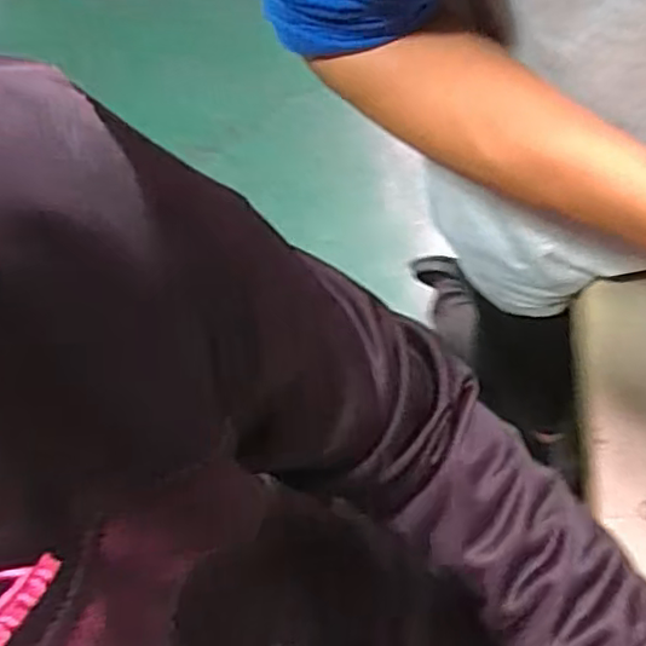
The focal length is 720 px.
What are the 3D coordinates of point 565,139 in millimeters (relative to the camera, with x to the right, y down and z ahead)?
(113, -86, 310)

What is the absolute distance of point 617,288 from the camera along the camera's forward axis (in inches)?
19.46

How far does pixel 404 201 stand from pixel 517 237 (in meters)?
1.071

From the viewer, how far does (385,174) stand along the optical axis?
1607 mm

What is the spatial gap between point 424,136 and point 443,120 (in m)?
0.016

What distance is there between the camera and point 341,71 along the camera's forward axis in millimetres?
333

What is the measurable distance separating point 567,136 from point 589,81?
1.79 inches

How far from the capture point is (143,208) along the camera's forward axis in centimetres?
18.5

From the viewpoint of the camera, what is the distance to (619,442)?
45.5cm

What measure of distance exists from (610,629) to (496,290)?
0.916 ft

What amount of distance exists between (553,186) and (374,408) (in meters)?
0.131

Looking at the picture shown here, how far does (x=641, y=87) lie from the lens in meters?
0.324

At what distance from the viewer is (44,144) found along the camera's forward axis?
6.90 inches

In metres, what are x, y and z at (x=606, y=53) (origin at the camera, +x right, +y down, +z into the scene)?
(0.136, -0.130, 0.312)

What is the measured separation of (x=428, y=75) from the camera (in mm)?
311

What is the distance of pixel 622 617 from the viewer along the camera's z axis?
1.067 ft

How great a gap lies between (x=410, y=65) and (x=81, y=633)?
242 mm

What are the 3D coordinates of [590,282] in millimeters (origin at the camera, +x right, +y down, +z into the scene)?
(197, -30, 498)
